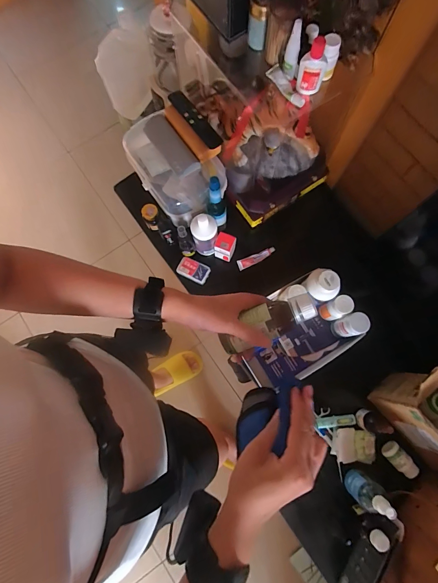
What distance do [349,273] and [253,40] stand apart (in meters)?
0.684

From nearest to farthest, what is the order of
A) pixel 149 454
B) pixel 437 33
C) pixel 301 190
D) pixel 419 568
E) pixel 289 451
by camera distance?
pixel 289 451 < pixel 149 454 < pixel 437 33 < pixel 419 568 < pixel 301 190

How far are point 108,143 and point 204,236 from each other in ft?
4.137

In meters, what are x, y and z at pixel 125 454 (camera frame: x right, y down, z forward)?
(-0.104, 0.180, 0.339)

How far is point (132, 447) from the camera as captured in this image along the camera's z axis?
1.142ft

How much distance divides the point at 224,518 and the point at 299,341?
511 millimetres

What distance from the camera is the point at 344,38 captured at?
1.662 feet

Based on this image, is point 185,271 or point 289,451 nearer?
point 289,451

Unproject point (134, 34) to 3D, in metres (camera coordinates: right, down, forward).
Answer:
(-0.214, -0.655, 0.782)

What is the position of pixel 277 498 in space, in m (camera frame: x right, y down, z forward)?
(0.058, 0.203, 0.301)

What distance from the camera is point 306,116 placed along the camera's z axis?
656 millimetres

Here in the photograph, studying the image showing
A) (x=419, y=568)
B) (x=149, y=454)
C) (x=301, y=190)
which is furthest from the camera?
(x=301, y=190)

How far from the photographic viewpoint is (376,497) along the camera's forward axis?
0.588 meters

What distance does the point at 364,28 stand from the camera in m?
0.495

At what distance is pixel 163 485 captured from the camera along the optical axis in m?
0.368

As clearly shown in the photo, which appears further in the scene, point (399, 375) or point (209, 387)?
point (209, 387)

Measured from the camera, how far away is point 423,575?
55.5 centimetres

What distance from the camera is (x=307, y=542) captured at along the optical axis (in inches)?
26.32

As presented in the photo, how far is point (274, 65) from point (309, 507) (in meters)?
0.935

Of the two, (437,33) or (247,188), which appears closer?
(437,33)

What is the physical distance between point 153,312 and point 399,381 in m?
0.582

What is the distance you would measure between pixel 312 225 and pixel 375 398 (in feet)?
1.756

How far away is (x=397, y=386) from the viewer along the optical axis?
2.174 ft
